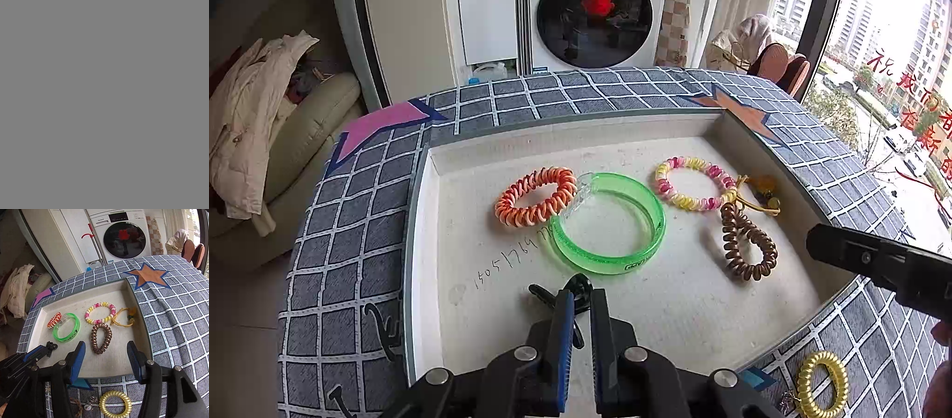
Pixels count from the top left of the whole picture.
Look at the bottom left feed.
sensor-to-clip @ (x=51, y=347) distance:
20 cm
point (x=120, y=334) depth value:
18 cm
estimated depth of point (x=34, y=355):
14 cm
